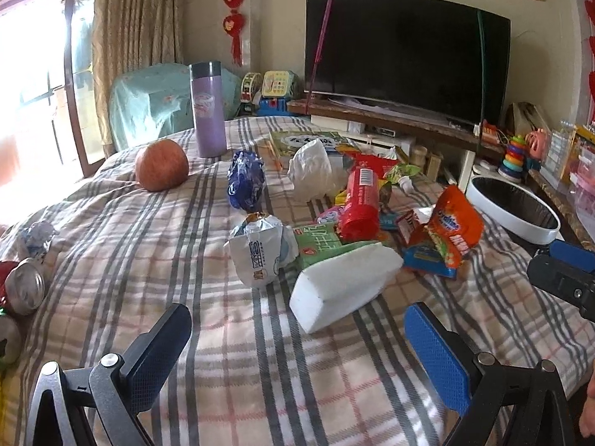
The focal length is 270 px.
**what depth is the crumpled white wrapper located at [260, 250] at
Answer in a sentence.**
Measured from the camera, the crumpled white wrapper located at [260, 250] is 0.223 meters away.

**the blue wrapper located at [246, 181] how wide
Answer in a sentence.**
Side to side, the width of the blue wrapper located at [246, 181] is about 0.049 meters.

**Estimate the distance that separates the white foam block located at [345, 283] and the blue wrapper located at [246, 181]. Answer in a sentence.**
The distance separating the white foam block and the blue wrapper located at [246, 181] is roughly 0.197 meters.

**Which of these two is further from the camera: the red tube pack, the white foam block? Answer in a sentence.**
Of the red tube pack and the white foam block, the camera is farther from the red tube pack.

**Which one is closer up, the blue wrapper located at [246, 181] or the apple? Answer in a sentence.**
Between the blue wrapper located at [246, 181] and the apple, the one more in the foreground is the blue wrapper.

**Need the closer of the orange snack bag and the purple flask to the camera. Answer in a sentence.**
Of the orange snack bag and the purple flask, the lower depth value goes to the orange snack bag.

